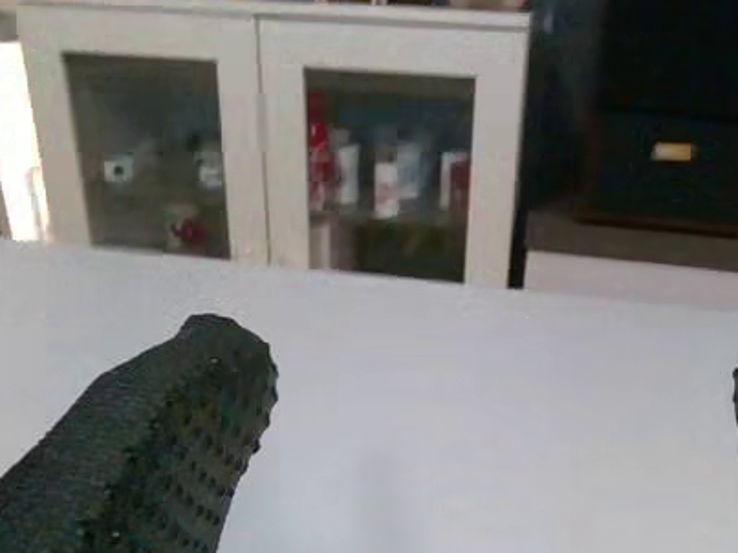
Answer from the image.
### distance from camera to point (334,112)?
1032 mm.

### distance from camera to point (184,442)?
79 mm.

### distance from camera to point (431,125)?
1000 mm.

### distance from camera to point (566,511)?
289 mm.

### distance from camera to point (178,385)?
80 mm.

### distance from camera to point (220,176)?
1108 mm.

